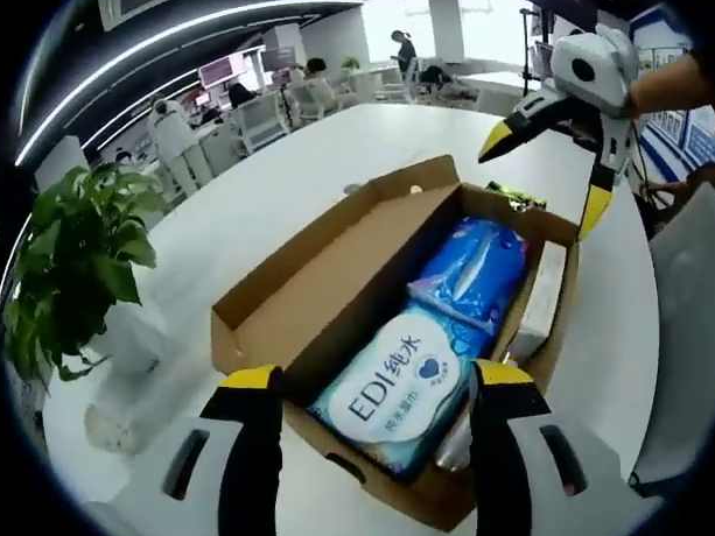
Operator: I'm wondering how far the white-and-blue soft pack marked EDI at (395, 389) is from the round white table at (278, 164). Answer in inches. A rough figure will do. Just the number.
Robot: 26
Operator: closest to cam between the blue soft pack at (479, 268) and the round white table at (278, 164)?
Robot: blue soft pack
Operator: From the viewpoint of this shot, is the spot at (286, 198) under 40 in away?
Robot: yep
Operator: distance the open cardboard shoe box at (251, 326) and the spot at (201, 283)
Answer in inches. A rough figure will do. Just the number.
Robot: 8
